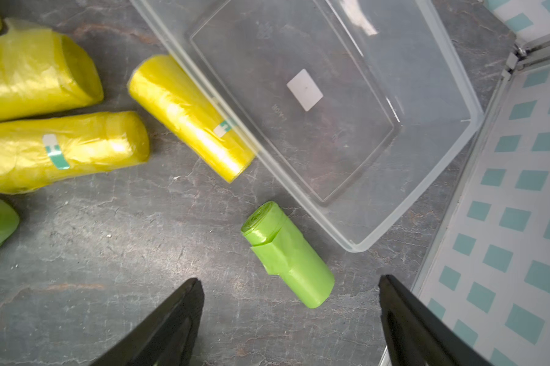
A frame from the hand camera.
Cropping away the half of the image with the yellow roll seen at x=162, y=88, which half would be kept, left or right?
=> Right
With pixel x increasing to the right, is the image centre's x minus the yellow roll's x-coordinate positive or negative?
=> Positive
